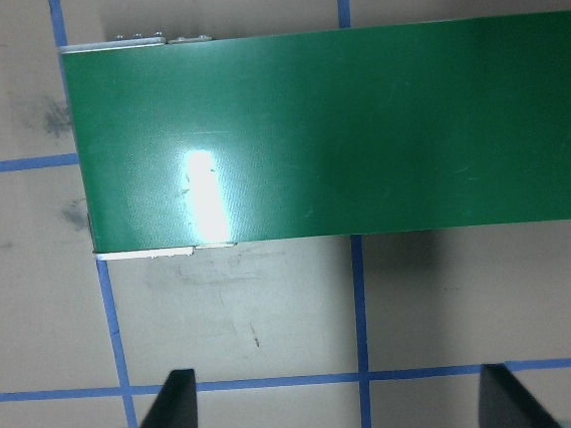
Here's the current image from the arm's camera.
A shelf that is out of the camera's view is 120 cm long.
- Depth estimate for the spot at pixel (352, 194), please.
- approximately 35.2 centimeters
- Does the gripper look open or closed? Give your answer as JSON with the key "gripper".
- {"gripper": "open"}
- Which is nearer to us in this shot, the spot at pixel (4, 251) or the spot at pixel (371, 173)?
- the spot at pixel (371, 173)
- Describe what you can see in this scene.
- A smooth green panel with a bright reflection on it lies across a pale grey surface that is marked with blue grid lines and has some dark smudges. Thin pale strips show along parts of the panel's edges at the left. Two dark gripper fingers appear at the bottom of the view, with a gap between them.
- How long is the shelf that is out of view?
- The shelf is 120 cm long.
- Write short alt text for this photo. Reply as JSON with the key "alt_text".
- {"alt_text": "A flat green panel on a pale grey surface marked with a grid of blue lines"}
